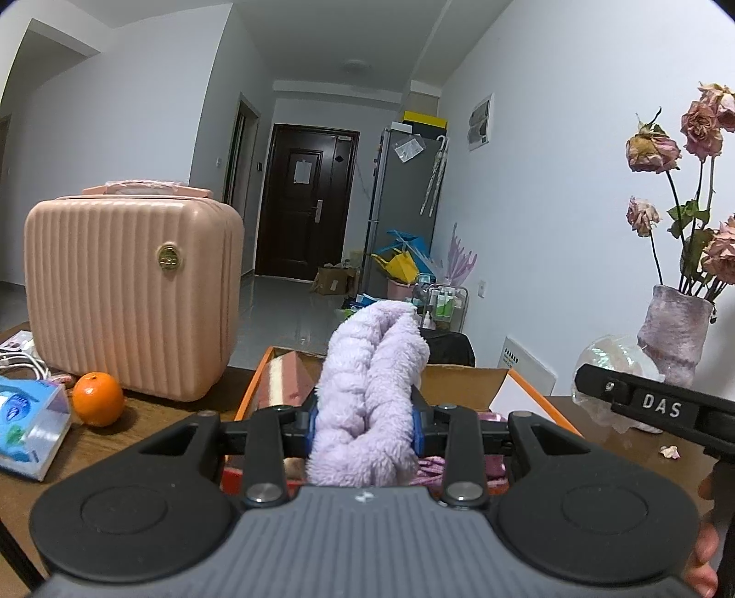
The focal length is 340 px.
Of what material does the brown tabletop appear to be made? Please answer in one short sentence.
The tabletop appears to be made of wood.
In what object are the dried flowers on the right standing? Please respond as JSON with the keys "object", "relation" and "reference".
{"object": "dried flowers", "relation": "in", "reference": "vase"}
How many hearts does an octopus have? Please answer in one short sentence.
An octopus has three hearts.
What depth would a depth sensor at the camera report for the pink ribbed suitcase located at (133,295)?
Roughly 0.311 m.
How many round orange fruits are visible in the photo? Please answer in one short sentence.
There is one round orange fruit visible.
Please determine whether the point at (547,59) is closer to the camera than the fluffy lilac cloth located at (372,382). Reply YES or NO.
NO.
